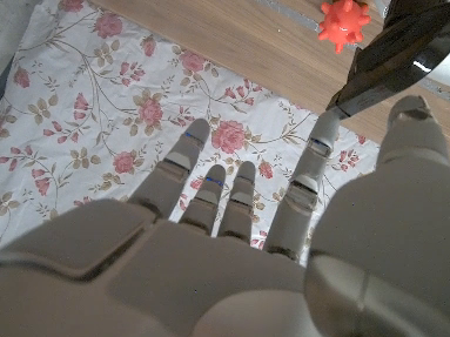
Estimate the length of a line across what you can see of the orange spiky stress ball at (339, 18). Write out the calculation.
Actual size ~ 6.6 cm
Endpoints: (322, 3), (361, 39)
Apparent size = sqrt((361 - 322)**2 + (39 - 3)**2) = 53 px
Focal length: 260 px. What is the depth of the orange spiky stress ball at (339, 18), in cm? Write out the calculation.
Distance = focal length * actual size / apparent size = 260 * 6.6 / 53 = 32.4 cm
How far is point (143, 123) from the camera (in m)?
0.627
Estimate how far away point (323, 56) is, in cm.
47.3
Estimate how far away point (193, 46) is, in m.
0.610
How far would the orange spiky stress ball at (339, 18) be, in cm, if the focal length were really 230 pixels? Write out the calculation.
Distance = focal length * actual size / apparent size = 230 * 6.6 / 53 = 28.6 cm
